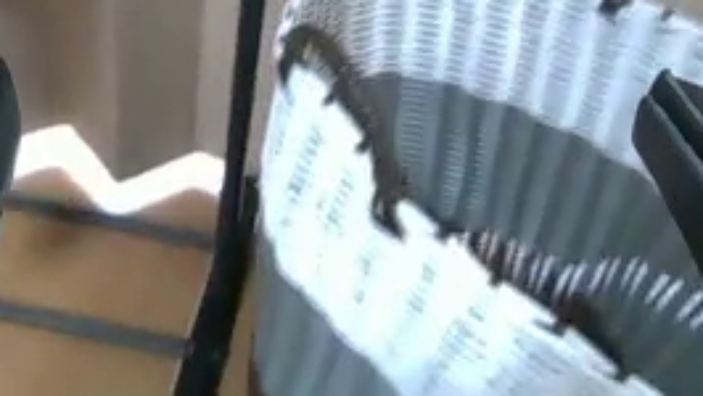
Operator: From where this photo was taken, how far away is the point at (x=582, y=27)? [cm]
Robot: Close to 69.5 cm.
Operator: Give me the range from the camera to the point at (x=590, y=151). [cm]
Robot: Roughly 73.1 cm from the viewpoint.
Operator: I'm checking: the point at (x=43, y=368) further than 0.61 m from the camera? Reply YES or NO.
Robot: YES.
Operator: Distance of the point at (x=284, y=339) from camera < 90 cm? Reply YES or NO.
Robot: YES.
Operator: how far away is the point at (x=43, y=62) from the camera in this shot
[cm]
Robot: About 95.2 cm from the camera.
